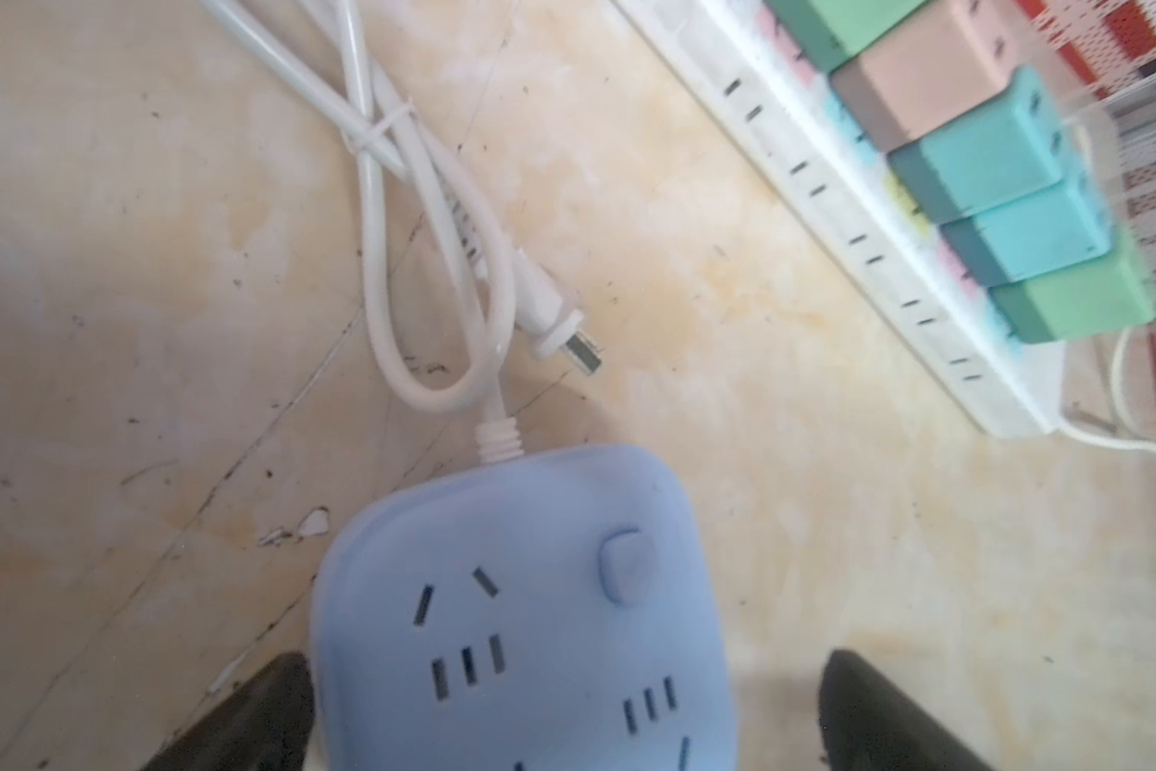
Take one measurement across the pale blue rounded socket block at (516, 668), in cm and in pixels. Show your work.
Actual size ≈ 9.8 cm
Edges: (318, 701), (721, 636)
Size in pixels = √((721 − 318)² + (701 − 636)²) = 408 px
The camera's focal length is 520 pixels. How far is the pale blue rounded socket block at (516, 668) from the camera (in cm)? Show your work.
Distance = focal length × actual size / size in pixels = 520 × 9.8 / 408 = 12.5 cm
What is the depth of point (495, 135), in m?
0.167
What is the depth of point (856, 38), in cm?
19.2
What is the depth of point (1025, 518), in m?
0.297
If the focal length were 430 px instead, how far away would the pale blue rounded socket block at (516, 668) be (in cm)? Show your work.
Distance = focal length × actual size / size in pixels = 430 × 9.8 / 408 = 10.3 cm
